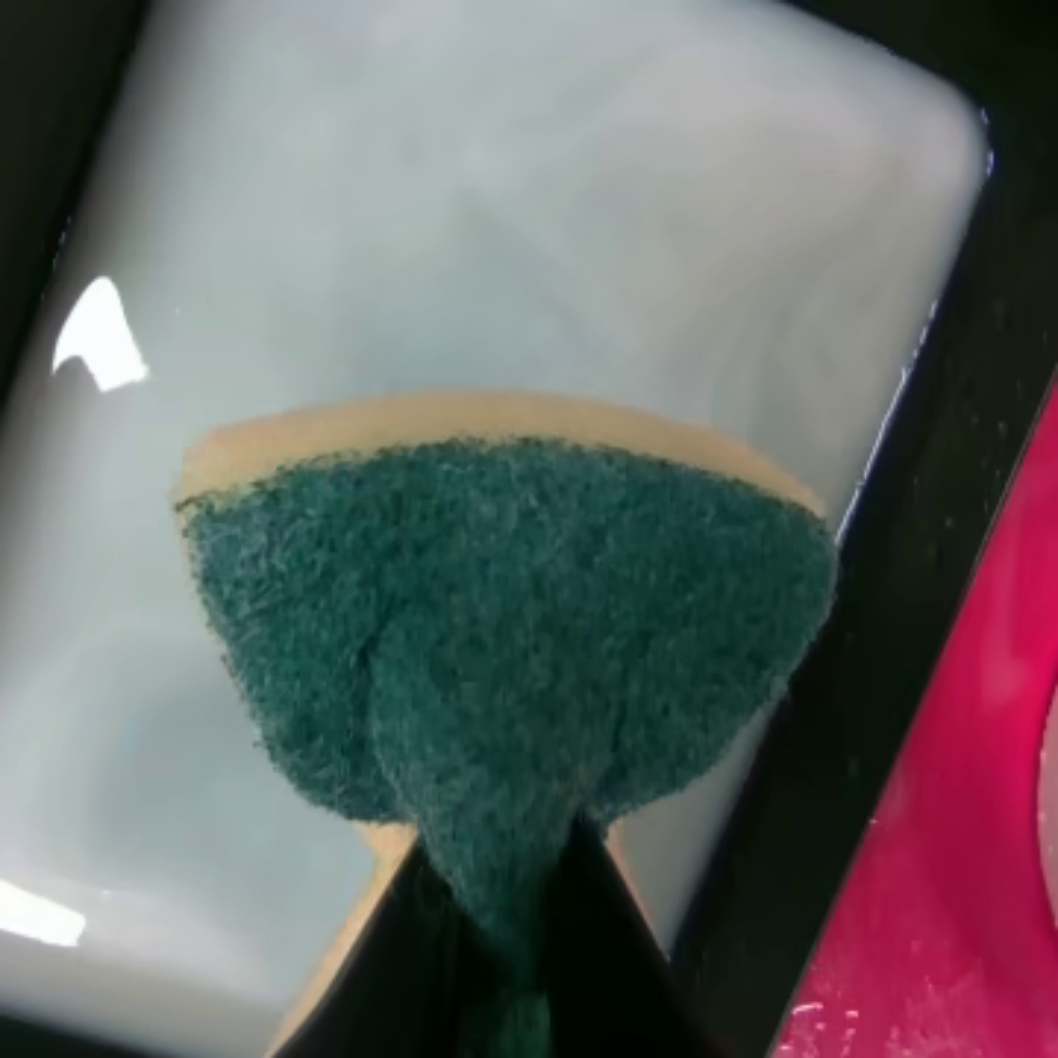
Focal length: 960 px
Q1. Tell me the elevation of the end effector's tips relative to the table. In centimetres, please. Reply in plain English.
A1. I'd estimate 11 centimetres.

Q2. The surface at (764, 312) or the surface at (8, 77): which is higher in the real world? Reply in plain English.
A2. It's the surface at (8, 77).

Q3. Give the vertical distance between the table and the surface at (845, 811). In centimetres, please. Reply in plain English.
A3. It's 4 centimetres up.

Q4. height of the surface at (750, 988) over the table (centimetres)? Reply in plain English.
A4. Its height is 3 centimetres.

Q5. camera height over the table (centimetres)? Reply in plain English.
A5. It's 20 centimetres up.

